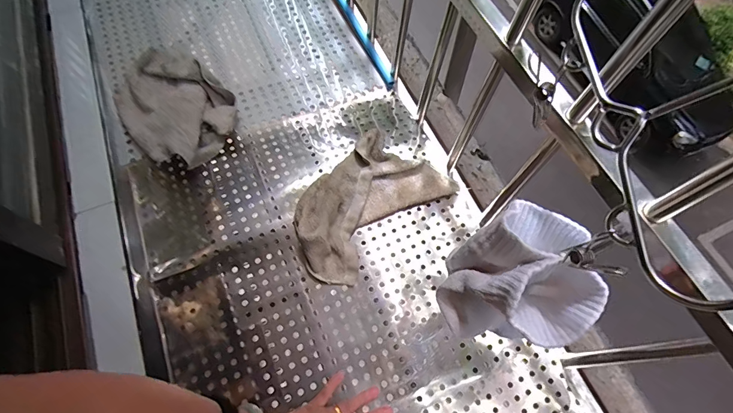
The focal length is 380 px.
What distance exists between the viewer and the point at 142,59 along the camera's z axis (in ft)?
2.427

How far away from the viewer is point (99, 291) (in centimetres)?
54.4

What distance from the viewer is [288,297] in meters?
0.573

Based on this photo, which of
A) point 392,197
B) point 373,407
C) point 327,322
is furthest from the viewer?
point 392,197

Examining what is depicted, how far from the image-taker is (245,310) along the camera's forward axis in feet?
1.830

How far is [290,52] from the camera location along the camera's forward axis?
77.3 cm

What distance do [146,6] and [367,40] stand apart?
50.1cm

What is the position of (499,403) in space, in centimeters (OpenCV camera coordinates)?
(18.3, 27.0, 52.2)

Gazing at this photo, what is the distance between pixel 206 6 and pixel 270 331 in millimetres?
725

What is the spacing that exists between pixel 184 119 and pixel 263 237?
250 millimetres

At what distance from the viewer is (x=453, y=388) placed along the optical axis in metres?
0.528

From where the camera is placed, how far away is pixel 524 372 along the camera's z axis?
538 millimetres

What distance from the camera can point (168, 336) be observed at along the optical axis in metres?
0.535

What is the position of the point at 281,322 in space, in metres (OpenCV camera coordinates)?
(-0.123, 0.169, 0.551)

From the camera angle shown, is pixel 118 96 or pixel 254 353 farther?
pixel 118 96

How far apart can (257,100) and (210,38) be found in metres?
0.206

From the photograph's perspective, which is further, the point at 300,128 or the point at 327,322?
the point at 300,128

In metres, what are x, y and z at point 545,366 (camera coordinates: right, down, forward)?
(0.256, 0.228, 0.542)

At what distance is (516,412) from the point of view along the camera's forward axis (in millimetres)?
518

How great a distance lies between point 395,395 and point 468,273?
304 mm

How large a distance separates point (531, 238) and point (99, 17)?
947 millimetres

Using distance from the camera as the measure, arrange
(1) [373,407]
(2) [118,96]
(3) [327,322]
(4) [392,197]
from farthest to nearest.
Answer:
(2) [118,96]
(4) [392,197]
(3) [327,322]
(1) [373,407]

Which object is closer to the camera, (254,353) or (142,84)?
(254,353)
